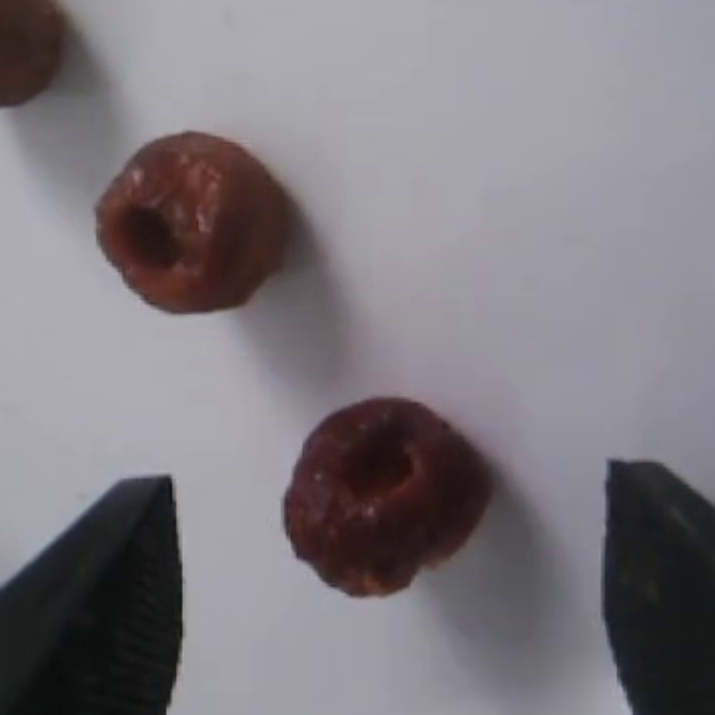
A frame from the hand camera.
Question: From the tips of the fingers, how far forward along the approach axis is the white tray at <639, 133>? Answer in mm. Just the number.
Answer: 15

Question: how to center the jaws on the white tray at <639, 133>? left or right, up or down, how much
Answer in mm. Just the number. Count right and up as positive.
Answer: +30, +47

